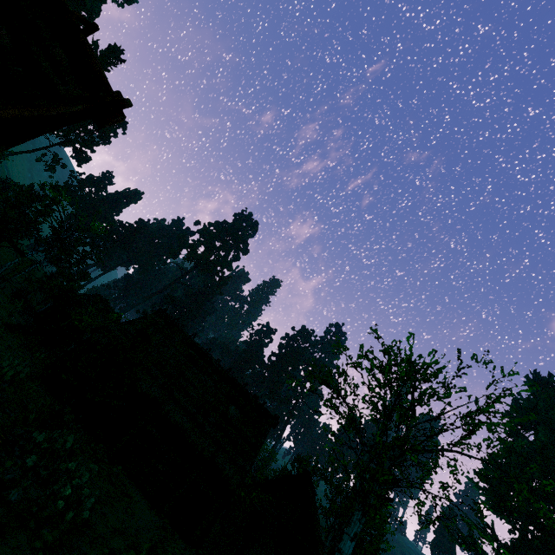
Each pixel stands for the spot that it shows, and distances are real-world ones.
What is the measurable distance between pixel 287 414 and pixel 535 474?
170ft

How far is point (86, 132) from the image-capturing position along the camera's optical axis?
190 feet

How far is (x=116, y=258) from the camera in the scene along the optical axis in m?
74.9

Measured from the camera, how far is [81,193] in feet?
211

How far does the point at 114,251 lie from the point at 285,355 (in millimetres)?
51078

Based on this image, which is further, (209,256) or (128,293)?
(128,293)

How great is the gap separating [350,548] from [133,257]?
78.8m

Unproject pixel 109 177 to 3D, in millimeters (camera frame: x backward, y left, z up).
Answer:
(-68500, 41421, 24724)

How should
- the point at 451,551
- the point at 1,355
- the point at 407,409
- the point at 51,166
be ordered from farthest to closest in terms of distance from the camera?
the point at 451,551, the point at 51,166, the point at 407,409, the point at 1,355

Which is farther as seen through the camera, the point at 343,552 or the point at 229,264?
the point at 229,264

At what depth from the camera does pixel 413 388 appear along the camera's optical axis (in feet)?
59.5

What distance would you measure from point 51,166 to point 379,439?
7510 cm

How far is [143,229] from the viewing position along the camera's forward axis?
234ft

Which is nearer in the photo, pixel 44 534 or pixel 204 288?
pixel 44 534

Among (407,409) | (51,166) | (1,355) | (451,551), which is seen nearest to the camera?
(1,355)

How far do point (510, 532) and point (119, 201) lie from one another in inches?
4409

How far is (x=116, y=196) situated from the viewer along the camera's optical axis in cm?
7362

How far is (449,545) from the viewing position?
7681 centimetres

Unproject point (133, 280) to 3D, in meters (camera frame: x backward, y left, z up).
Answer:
(-75.19, 39.12, -0.82)

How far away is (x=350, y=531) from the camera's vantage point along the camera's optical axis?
1350cm

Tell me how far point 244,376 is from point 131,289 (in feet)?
131

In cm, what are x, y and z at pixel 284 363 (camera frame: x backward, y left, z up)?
(-7638, -203, -2375)

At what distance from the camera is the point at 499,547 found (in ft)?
194
